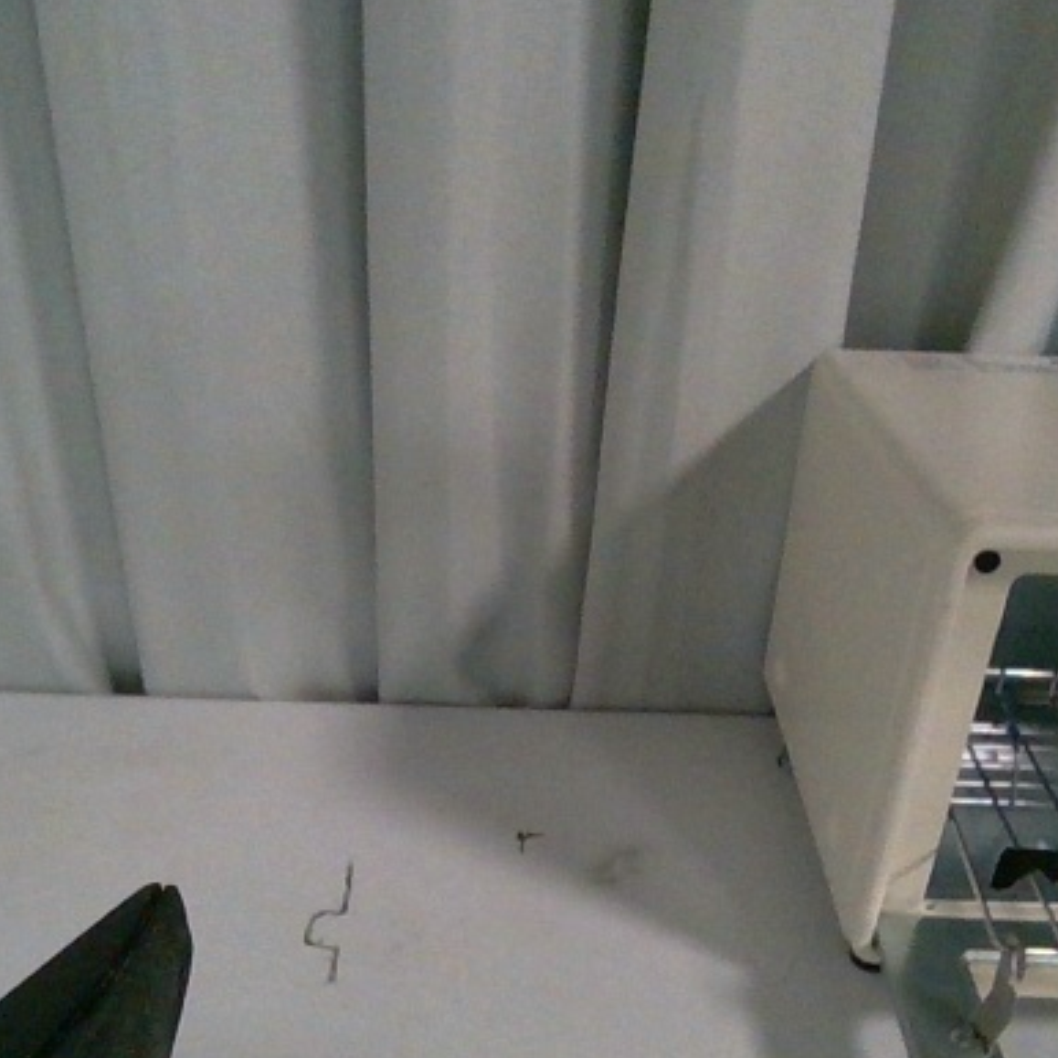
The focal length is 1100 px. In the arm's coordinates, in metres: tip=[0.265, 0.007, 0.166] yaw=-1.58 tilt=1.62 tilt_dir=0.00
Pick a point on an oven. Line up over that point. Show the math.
Oven: pixel (925, 618)
Spot straight below the gripper: below the image
Error right in the image ≈ 0.124 m
Error up in the image ≈ 0.232 m
Image right, in the arm's axes = (cos(yaw), sin(yaw)) = (cos(-1.58), sin(-1.58)) = (-0.009, -1.000)
Image up, in the arm's axes = (-sin(yaw), cos(yaw)) = (1.000, -0.009)
Move = error right * image right + error up * image up = 0.124 * (-0.009, -1.000) + 0.232 * (1.000, -0.009) = (0.231, -0.126) m
New position = tip + move = (0.265, 0.007) + (0.231, -0.126) = (0.496, -0.119) m
Distance to move = sqrt(0.231^2 + (-0.126)^2) = 0.263 m
Lined up already (within 0.02 m)? 0.263 >= 0.02, so no
